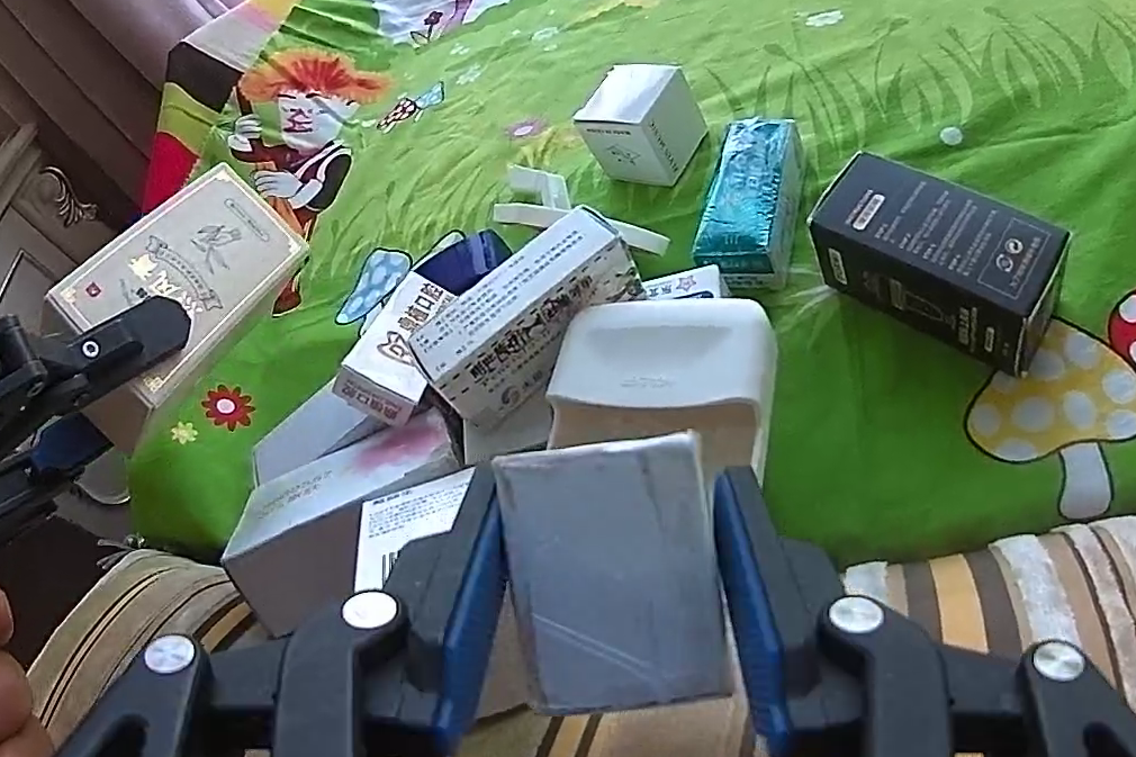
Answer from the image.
Since the white plastic case at (664, 376) won't move, the green cartoon cloth at (944, 28) must go to the left in the image to meet it.
The small grey box at (612, 567) is the target; the vertical direction the white cube box at (639, 123) needs to travel in the image is down.
The direction the black box at (938, 260) must move sideways to be horizontally centred in the image is left.
Pushing the white plastic case at (664, 376) to the small grey box at (612, 567) moves it, in depth from the camera, closer
from the camera's view, the black box at (938, 260) is, relative to the teal box at (746, 201), on the right.
For the black box at (938, 260) versus the white cube box at (639, 123) in the camera frame, the vertical direction is down.
For the white cube box at (639, 123) to get to the green cartoon cloth at (944, 28), it must be dragged across the image to the right.
